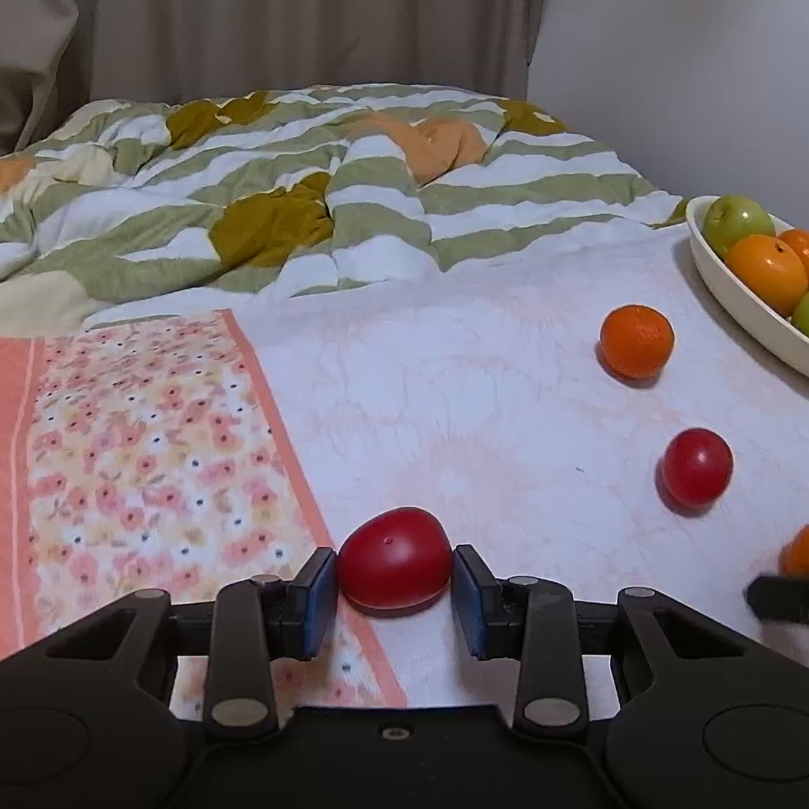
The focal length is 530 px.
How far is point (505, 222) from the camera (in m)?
0.686
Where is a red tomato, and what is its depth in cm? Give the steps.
Pixel: (393, 561)
Edge pixels: (378, 515), (408, 606)
Span in the image = √((408 − 378)² + (606 − 515)²) = 96 px
Actual span ≈ 2.8 cm
Distance = focal length × actual span ÷ span in the image = 530 × 2.8 ÷ 96 = 15.5 cm
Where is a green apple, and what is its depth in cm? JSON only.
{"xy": [733, 218], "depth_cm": 28.6}
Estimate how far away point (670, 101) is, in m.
0.825
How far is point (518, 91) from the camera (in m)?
1.194
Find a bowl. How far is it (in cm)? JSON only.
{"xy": [752, 315], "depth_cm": 25.0}
